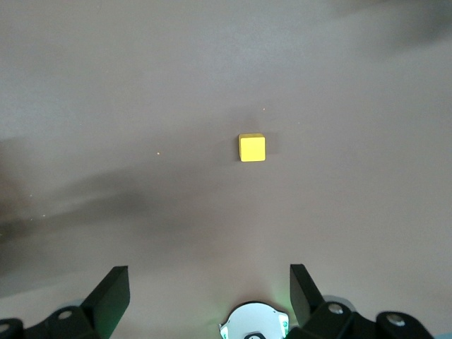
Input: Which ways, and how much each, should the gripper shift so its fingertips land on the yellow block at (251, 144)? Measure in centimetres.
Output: Right: 6.3 cm, up: 6.7 cm, forward: 39.6 cm.
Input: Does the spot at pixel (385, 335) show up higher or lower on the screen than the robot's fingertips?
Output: Lower.
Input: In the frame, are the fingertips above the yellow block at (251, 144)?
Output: No.
